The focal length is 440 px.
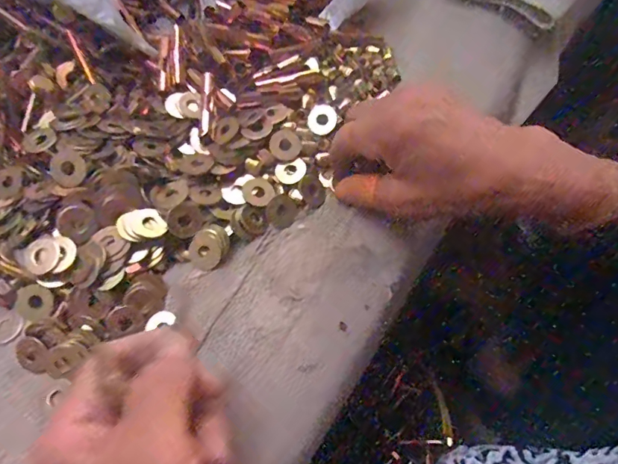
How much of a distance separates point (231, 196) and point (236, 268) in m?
0.047

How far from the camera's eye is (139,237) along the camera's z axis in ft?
0.850

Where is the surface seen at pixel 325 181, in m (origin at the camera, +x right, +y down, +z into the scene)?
(0.011, -0.035, 0.305)

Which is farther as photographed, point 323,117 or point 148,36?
point 148,36

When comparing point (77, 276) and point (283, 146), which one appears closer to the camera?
point (77, 276)

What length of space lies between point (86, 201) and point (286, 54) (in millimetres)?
174

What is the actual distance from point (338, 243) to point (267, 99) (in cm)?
11.6

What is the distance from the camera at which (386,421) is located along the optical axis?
272 millimetres

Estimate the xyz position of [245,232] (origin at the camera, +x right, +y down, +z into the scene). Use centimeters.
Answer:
(-4.0, 0.0, 28.4)

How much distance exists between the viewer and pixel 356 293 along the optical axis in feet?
0.903

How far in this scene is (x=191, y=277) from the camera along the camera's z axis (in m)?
0.272

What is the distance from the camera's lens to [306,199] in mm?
296

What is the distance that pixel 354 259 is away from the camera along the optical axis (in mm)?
281

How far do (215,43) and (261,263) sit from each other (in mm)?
162

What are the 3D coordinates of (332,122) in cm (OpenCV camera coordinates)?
(1.6, -7.6, 31.2)

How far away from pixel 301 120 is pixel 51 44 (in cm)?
18.2

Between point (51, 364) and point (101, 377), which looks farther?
point (51, 364)

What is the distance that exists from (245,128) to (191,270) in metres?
0.101

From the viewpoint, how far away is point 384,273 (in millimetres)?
280

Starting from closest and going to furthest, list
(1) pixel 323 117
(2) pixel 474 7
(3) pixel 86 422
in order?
(3) pixel 86 422, (1) pixel 323 117, (2) pixel 474 7

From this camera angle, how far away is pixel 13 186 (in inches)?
10.91

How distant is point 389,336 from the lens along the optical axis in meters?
0.279

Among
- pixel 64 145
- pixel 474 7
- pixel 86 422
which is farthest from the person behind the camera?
pixel 474 7
